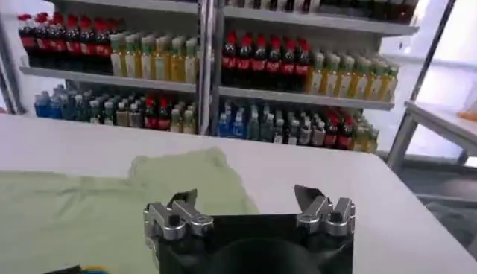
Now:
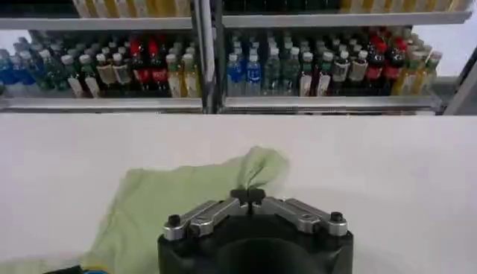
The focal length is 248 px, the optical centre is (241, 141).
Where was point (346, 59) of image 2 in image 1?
[308, 127]
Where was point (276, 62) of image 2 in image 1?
[256, 124]
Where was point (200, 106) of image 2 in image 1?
hidden
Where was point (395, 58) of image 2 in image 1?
[345, 130]
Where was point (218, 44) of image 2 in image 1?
[213, 106]
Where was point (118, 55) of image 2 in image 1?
[135, 105]
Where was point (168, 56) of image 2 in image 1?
[173, 110]
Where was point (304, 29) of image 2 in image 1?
[279, 103]
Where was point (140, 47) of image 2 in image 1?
[152, 101]
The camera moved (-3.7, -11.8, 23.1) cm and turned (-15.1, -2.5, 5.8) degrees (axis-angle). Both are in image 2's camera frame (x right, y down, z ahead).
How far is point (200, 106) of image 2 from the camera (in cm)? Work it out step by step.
Same point in image 1: hidden, so can't triangulate
Depth by eye ≈ 98.2 cm
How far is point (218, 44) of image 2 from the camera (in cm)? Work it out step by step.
Same point in image 1: (213, 106)
Lens distortion: small
Corrected for the turn = (213, 106) rotated by (15.1, 2.5, -5.8) degrees = (215, 38)
Parallax in y = 38 − 44 = -6 px, too small to triangulate
Depth by eye ≈ 92.5 cm
